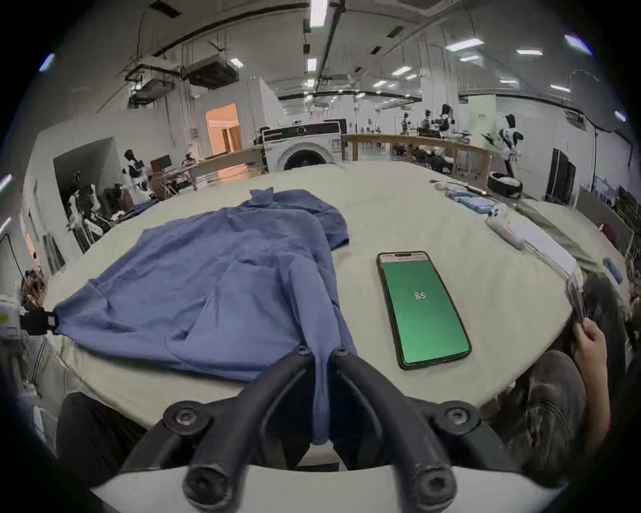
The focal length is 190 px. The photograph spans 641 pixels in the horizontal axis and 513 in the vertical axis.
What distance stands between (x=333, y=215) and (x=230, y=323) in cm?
27.0

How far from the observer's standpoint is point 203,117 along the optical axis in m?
4.175

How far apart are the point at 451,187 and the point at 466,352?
616mm

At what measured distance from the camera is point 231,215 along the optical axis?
0.390 m

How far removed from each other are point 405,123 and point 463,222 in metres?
6.537

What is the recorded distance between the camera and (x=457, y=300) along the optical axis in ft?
0.622

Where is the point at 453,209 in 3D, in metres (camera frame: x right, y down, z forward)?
(0.338, -0.119, 0.397)

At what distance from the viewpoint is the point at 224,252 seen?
0.997 feet

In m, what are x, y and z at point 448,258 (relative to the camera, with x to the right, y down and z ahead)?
(0.198, 0.003, 0.252)

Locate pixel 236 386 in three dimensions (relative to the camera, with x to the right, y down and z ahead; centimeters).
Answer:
(-7.2, 11.2, 12.8)

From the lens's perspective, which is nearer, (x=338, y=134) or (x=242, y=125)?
(x=338, y=134)

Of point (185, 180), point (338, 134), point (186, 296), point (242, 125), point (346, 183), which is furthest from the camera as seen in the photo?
point (242, 125)

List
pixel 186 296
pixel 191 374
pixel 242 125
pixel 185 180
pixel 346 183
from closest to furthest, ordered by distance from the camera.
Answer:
1. pixel 191 374
2. pixel 186 296
3. pixel 346 183
4. pixel 185 180
5. pixel 242 125

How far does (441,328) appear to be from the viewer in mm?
159

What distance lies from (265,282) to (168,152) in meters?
6.701

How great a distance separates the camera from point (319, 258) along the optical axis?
252 millimetres

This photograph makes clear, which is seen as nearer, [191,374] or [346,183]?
[191,374]

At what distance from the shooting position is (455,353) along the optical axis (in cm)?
13.4

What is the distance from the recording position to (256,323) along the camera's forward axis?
0.156 metres

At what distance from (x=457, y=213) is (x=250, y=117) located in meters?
6.443

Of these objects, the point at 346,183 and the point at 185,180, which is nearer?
the point at 346,183

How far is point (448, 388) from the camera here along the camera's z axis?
0.115m

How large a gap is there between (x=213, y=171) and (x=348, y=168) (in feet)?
4.217
